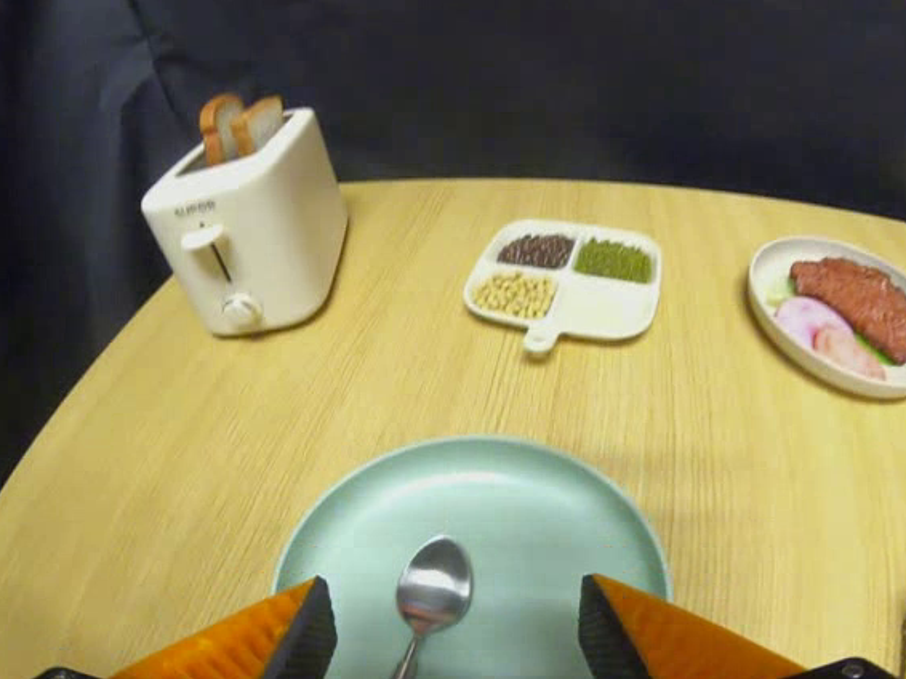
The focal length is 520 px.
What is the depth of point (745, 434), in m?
0.323
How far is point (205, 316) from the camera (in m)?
0.455
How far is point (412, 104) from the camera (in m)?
0.656
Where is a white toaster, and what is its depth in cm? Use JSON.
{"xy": [247, 216], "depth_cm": 36.9}
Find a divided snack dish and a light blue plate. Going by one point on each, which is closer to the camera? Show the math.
Divided snack dish: at (604, 305), depth ≈ 43.0 cm
Light blue plate: at (546, 526), depth ≈ 29.3 cm
Compare the depths: 29.3 < 43.0
Closer: light blue plate
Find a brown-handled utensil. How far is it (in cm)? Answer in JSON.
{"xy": [432, 593], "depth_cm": 26.2}
